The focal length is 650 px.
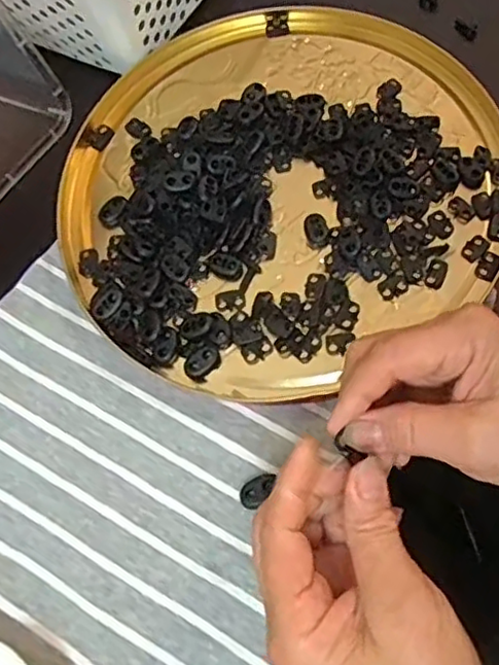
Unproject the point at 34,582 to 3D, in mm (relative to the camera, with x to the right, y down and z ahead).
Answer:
(-106, 123, 375)

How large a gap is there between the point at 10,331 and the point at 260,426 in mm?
168

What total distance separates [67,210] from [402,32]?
27.2 cm

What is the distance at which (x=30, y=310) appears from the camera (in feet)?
1.42

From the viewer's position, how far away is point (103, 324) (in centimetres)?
41.0

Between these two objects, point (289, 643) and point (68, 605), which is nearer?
point (289, 643)

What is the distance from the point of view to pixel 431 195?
40.8 centimetres

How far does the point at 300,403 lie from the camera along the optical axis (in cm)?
38.3

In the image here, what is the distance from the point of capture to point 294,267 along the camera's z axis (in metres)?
0.41

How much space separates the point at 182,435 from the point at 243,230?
0.422ft

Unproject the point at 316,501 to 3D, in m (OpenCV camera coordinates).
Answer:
(0.032, 0.075, 0.313)

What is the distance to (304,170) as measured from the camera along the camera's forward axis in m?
0.44

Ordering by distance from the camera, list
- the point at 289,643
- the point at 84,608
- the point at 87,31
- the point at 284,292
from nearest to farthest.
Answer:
the point at 289,643 → the point at 84,608 → the point at 284,292 → the point at 87,31

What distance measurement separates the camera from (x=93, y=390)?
0.41 m

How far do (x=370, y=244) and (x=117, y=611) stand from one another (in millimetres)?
239

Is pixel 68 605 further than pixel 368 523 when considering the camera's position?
Yes

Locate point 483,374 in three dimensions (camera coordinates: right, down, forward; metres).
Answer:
(0.101, 0.017, 0.276)

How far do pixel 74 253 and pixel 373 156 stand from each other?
20.5 cm

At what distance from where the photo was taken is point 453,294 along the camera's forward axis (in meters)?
0.39

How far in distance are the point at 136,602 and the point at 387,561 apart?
146mm

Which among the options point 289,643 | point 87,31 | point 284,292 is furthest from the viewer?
point 87,31

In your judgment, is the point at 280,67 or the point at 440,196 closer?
the point at 440,196

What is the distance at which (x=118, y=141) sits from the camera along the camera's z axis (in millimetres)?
467
